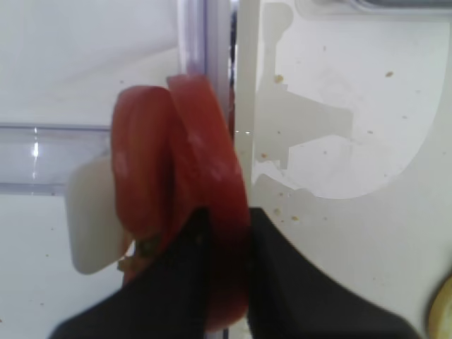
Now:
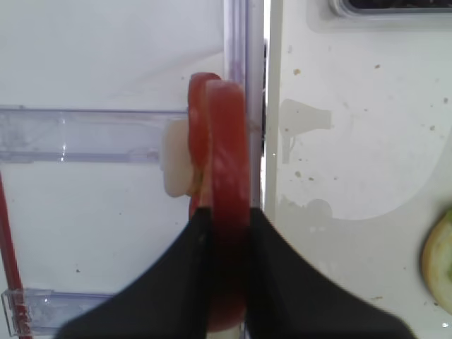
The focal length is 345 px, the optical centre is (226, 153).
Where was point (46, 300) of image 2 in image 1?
out of view
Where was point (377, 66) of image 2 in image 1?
[389, 74]
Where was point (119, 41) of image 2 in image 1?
[26, 29]
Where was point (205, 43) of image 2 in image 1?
[150, 35]
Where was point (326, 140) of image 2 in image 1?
[316, 169]
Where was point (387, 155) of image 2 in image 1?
[394, 191]
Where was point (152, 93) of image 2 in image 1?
[78, 103]
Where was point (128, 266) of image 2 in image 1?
[63, 317]
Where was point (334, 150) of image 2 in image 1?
[325, 183]
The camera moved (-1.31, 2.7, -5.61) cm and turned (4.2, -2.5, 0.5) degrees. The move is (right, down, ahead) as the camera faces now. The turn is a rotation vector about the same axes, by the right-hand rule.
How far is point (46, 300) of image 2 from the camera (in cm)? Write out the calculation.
Match in image 1: out of view, so can't triangulate
Estimated depth ≈ 26.6 cm
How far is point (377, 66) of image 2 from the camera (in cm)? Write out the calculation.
Match in image 1: (389, 74)
Lens distortion: small
With the camera's turn undone = (389, 74) rotated by (-4.2, 2.5, -0.5) degrees = (405, 97)
Shift in y = 97 − 66 = 31 px
Pixels from centre = 97 − 153 = -56 px
Depth = (focal length × move down − pixels from centre × move ahead) / shift = (345 × 2.7 − (-56) × (-5.61)) / 31 = (931.5 − 314.16) / 31 = 617.34 / 31 = 19.9 cm
